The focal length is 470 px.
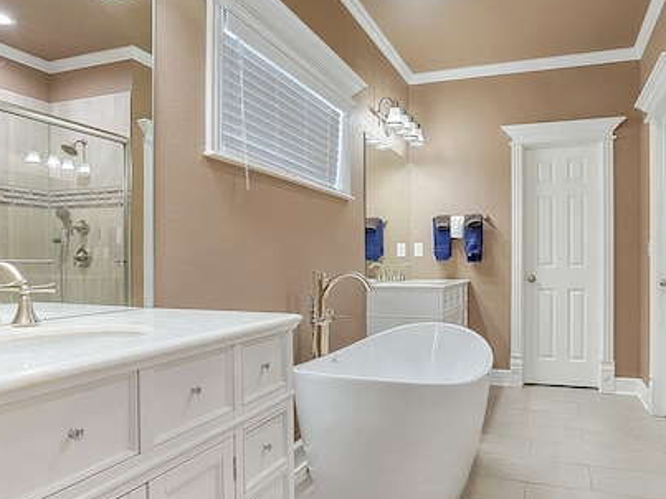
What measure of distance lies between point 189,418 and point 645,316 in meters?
3.51

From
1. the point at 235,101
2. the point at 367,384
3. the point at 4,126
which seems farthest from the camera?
the point at 235,101

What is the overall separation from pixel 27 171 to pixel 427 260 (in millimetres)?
3337

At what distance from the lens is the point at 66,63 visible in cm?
139

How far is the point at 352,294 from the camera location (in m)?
2.96

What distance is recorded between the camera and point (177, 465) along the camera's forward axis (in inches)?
37.2

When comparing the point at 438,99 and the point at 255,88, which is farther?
the point at 438,99

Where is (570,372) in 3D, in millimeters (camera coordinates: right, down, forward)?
(1994, 1030, 3757)

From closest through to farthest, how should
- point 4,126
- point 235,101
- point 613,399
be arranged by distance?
1. point 4,126
2. point 235,101
3. point 613,399

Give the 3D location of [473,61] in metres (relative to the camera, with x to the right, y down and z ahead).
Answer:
(1.19, -1.57, 3.93)

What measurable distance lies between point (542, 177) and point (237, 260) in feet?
9.82

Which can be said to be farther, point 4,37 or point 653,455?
point 653,455

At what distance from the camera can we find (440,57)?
387 centimetres

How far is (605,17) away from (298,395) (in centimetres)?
319

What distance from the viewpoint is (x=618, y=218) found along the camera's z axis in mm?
3585

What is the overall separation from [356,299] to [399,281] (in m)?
0.92

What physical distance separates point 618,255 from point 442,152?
171 cm

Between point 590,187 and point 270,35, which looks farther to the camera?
point 590,187

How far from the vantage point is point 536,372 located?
152 inches

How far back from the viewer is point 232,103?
1.95 metres

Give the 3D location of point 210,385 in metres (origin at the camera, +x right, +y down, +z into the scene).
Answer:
(-0.26, 0.30, 1.05)

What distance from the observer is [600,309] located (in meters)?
3.63

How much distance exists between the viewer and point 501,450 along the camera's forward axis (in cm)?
252
